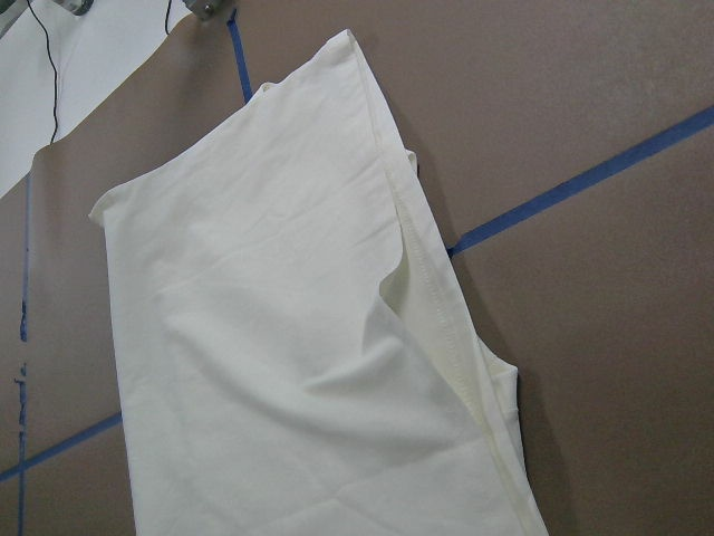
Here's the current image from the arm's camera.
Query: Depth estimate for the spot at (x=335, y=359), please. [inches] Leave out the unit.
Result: 14.2
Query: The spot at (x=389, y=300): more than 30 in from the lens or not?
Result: No.
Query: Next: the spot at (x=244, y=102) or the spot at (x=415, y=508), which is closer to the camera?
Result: spot at (x=415, y=508)
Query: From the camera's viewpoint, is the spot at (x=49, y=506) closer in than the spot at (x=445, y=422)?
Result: No.
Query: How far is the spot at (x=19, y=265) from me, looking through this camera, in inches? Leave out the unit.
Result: 26.5
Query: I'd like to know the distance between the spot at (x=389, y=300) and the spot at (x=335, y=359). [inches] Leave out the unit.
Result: 2.3
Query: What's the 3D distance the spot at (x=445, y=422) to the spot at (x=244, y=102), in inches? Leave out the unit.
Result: 14.0
